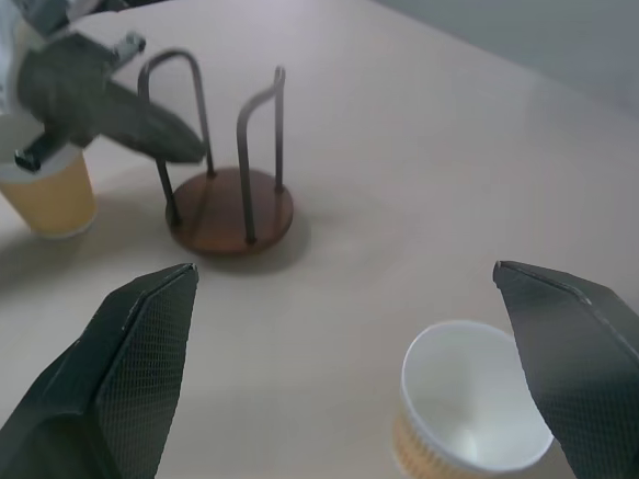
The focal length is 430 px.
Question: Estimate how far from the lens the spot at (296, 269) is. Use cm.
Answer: 33.6 centimetres

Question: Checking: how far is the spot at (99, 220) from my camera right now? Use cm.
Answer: 35.5 centimetres

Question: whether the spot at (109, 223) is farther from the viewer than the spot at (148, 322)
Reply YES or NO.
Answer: YES

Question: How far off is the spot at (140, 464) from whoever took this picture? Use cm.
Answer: 6.7 centimetres

